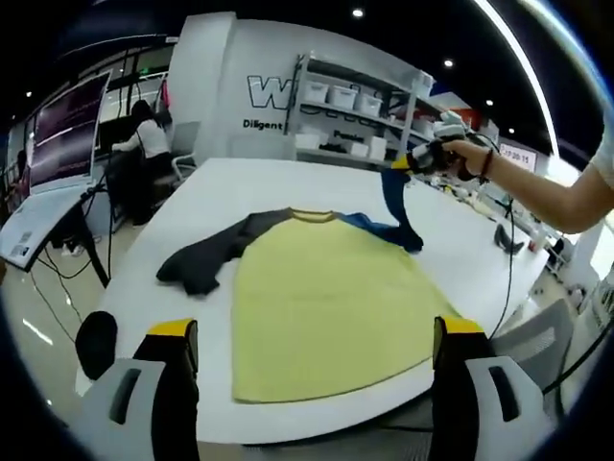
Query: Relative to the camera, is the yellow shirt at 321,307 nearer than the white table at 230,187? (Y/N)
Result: Y
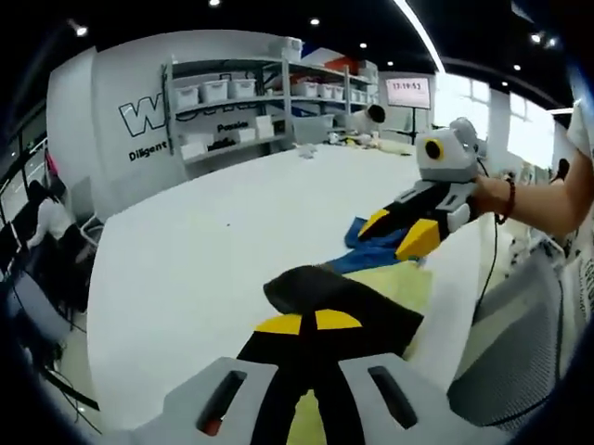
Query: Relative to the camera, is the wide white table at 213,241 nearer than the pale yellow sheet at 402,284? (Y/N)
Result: N
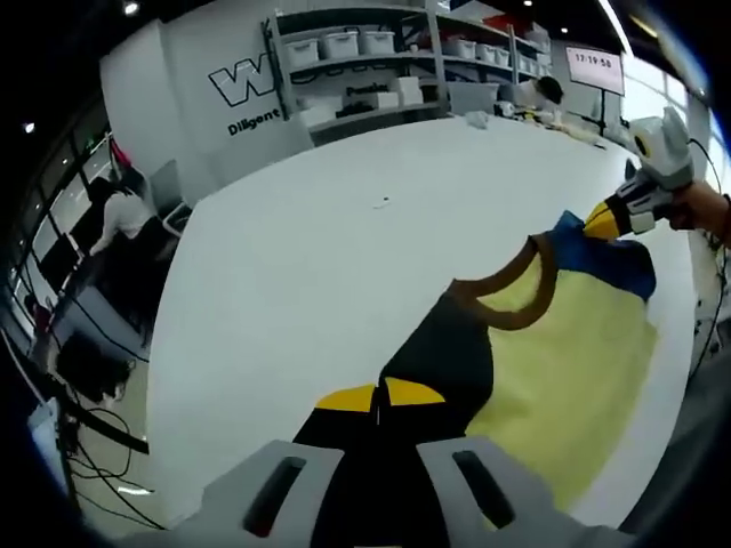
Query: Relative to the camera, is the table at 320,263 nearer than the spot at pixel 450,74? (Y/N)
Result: Y
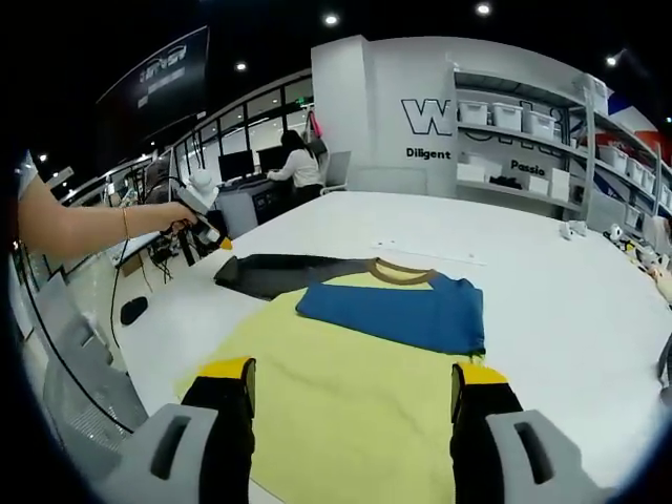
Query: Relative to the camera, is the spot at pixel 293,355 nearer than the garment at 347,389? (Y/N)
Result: N
